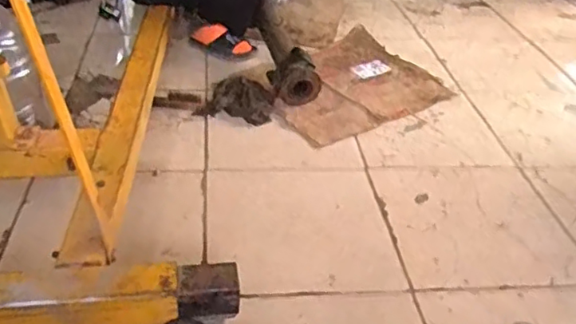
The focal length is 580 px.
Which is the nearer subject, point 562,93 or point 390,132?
point 390,132

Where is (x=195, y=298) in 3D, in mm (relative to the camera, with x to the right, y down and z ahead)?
(-145, 209, 887)

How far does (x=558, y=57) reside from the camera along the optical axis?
212.5 centimetres

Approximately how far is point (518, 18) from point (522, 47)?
268 millimetres

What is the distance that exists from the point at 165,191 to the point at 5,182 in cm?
33.8

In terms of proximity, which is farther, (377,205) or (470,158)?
(470,158)

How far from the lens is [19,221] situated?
120.0cm

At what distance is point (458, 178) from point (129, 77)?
85.6cm

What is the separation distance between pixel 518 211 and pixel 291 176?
536 millimetres

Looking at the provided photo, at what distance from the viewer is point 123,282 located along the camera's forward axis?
2.888ft

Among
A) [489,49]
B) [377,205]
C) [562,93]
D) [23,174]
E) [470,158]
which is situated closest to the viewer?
[23,174]

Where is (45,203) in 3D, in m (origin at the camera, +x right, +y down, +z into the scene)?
(-0.529, 0.089, 1.232)

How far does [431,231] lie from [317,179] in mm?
292

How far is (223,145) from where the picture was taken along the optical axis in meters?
1.49

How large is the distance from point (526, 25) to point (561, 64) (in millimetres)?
287

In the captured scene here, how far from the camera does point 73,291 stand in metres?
0.87

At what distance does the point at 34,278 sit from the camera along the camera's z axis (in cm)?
86.1

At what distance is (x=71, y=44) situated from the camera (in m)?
1.89

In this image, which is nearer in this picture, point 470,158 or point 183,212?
point 183,212

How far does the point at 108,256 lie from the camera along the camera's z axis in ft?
3.03

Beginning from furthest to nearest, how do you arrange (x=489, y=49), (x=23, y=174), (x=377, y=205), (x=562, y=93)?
(x=489, y=49) → (x=562, y=93) → (x=377, y=205) → (x=23, y=174)

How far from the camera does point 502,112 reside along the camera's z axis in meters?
1.74

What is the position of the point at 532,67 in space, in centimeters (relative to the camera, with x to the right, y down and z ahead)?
(84.5, -33.0, 203.6)
